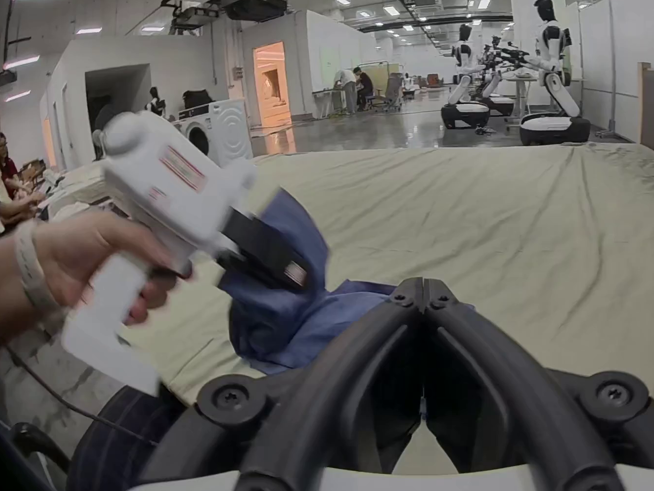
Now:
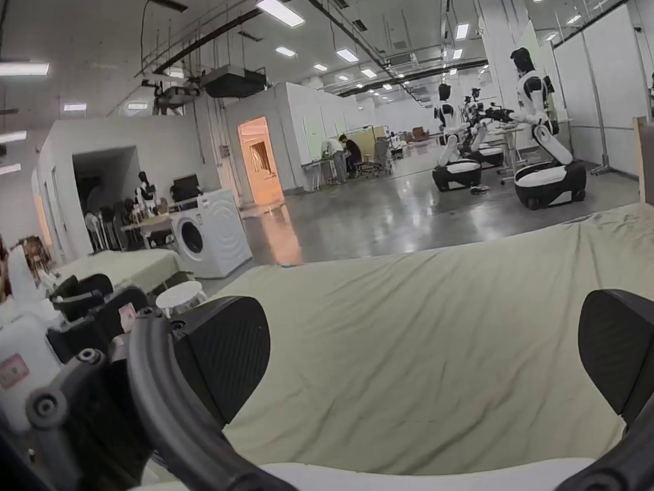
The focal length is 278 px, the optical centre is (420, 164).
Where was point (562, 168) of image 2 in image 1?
[568, 119]
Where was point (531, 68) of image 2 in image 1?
[553, 18]
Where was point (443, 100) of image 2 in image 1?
[462, 40]
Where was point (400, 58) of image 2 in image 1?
[425, 0]
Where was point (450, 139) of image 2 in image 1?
[463, 79]
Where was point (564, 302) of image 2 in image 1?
[549, 187]
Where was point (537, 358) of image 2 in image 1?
[517, 217]
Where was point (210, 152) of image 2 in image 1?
[223, 74]
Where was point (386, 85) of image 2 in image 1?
[407, 26]
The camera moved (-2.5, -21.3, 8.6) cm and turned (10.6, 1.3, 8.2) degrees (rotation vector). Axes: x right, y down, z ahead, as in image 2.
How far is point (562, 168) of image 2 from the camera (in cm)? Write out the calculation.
In image 1: (568, 119)
Lens distortion: too large to triangulate
Depth ≈ 249.3 cm
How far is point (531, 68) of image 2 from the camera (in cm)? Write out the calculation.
In image 1: (553, 18)
Lens distortion: too large to triangulate
Depth ≈ 251.1 cm
